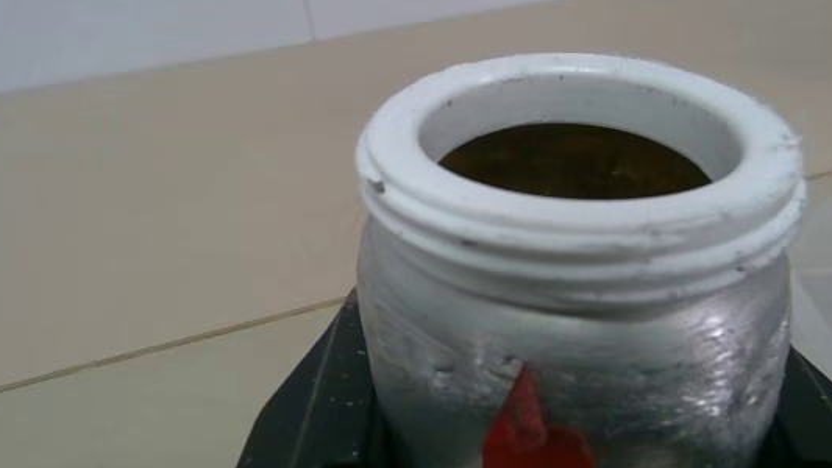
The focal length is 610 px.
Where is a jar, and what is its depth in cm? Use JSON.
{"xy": [645, 304], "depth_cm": 5.2}
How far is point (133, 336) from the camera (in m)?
0.219
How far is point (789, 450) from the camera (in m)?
0.061
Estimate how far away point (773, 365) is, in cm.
5.9
